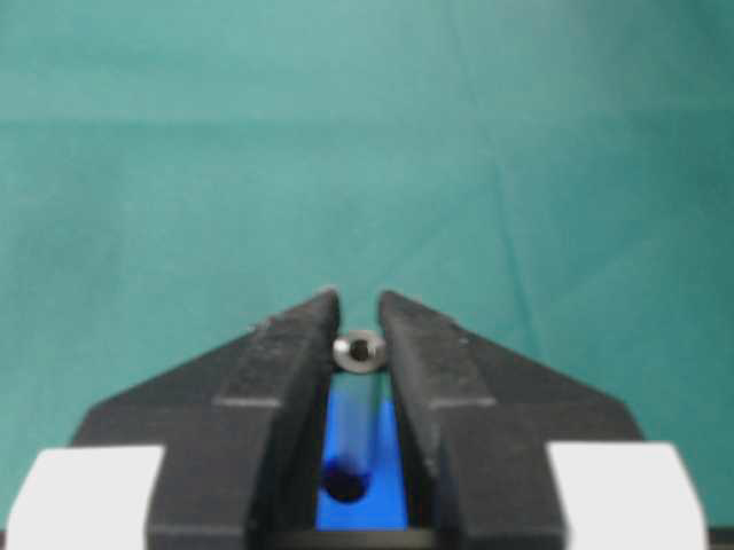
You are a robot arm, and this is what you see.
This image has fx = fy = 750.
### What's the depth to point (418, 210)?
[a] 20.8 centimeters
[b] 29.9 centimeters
[b] 29.9 centimeters

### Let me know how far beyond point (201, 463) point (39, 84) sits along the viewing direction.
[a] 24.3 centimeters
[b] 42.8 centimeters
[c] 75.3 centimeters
[a] 24.3 centimeters

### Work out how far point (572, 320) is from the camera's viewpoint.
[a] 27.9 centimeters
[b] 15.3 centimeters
[a] 27.9 centimeters

